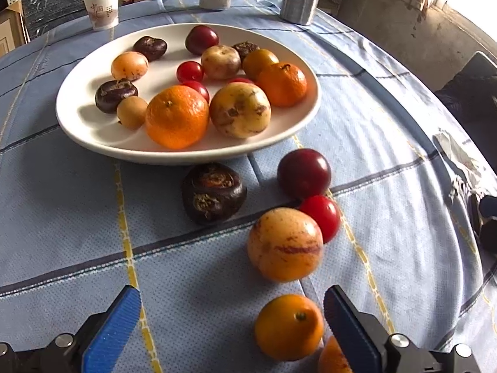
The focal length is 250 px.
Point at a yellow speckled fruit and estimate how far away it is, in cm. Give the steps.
Location: (284, 244)
Edge pixels: (247, 244), (322, 244)
Size in the image = 322 - 247 = 75 px
Real size ≈ 4.2 cm
Distance from the camera = focal length × real size / size in the image = 250 × 4.2 / 75 = 14.0 cm
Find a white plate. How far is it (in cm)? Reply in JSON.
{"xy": [96, 131], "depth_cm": 18.6}
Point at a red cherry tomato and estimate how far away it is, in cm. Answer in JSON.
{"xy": [318, 207], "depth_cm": 15.5}
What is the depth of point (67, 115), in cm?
17.0
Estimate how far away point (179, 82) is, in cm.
23.1
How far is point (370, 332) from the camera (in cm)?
7.4
